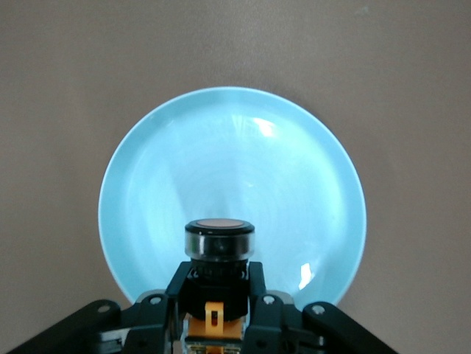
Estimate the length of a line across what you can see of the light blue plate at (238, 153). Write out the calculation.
True span ≈ 18.1 cm
Opposite edges: (101, 191), (365, 201)
Apparent span = √((365 − 101)² + (201 − 191)²) = 264 px
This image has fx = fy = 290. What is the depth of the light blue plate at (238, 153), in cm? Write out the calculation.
Distance from the camera = focal length × true span ÷ apparent span = 290 × 18.1 ÷ 264 = 19.9 cm
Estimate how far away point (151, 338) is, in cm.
8.7
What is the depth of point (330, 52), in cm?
19.7
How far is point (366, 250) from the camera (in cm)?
21.3
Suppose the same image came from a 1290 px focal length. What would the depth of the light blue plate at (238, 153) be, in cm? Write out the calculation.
Distance from the camera = focal length × true span ÷ apparent span = 1290 × 18.1 ÷ 264 = 88.4 cm
